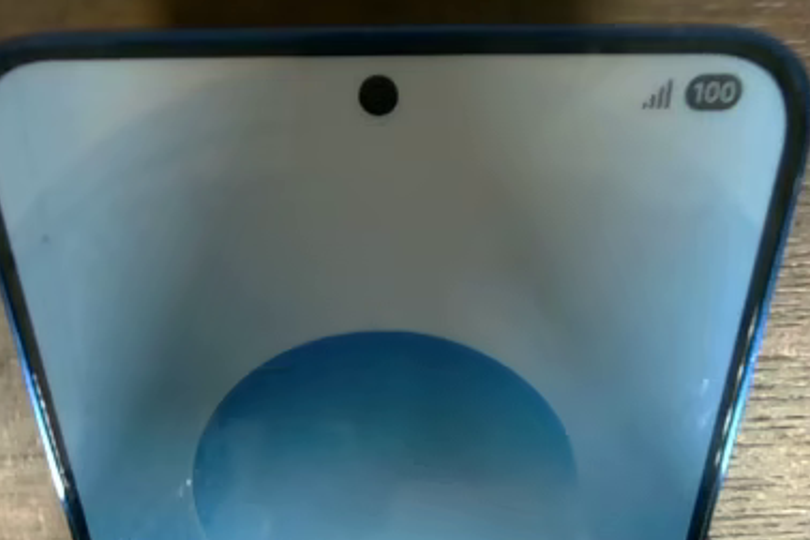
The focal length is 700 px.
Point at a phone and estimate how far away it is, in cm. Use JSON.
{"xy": [386, 251], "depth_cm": 6.6}
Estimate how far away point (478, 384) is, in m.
0.073
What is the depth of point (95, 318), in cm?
7.0
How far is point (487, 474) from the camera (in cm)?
7.8
